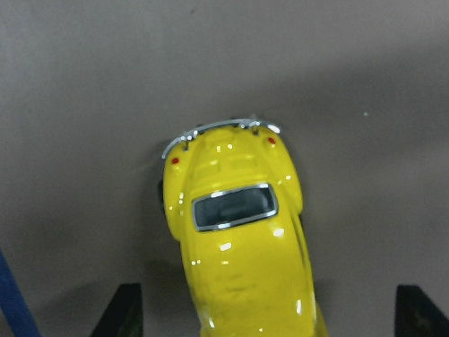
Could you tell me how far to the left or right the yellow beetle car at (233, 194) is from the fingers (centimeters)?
Left 1.2 cm.
